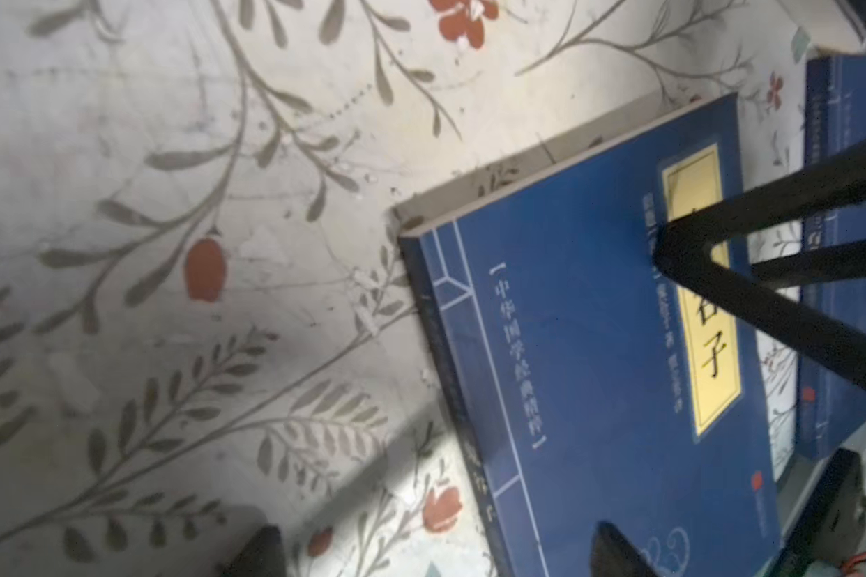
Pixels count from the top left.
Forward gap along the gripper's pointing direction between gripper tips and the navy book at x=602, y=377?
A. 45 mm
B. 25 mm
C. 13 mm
A. 45 mm
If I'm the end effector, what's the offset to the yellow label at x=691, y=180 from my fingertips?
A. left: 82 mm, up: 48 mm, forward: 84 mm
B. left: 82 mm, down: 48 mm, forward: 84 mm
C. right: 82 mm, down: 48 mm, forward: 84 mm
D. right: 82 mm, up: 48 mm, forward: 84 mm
D. right: 82 mm, up: 48 mm, forward: 84 mm
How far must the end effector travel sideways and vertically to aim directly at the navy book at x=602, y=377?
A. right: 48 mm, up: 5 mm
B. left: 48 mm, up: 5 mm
A. right: 48 mm, up: 5 mm
